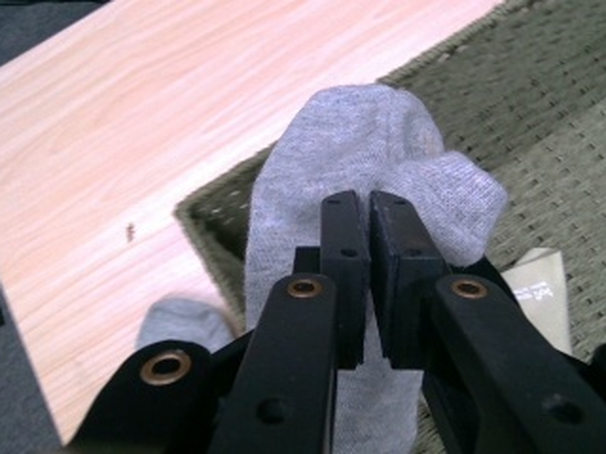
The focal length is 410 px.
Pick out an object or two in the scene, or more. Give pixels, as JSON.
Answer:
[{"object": "grey sock", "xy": [351, 140]}]

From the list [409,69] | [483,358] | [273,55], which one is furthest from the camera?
[273,55]

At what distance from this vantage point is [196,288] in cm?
32.0

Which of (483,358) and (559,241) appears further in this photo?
(559,241)

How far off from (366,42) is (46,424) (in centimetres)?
106.9

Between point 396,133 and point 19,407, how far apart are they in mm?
1175

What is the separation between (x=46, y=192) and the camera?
14.34 inches

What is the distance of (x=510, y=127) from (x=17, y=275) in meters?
0.41

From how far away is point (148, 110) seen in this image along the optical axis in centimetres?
36.7

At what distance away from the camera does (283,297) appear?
7.4 cm

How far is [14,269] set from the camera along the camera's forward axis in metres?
0.35

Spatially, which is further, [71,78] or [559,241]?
[71,78]

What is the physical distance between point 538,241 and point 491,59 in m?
0.13

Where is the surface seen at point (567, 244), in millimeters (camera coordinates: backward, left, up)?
(-276, -187, -13)

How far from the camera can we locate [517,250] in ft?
0.92

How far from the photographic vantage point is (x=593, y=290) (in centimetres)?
26.5

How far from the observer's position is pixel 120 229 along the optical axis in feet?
1.13

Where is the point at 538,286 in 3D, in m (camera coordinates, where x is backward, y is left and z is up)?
(-0.257, -0.154, -0.039)
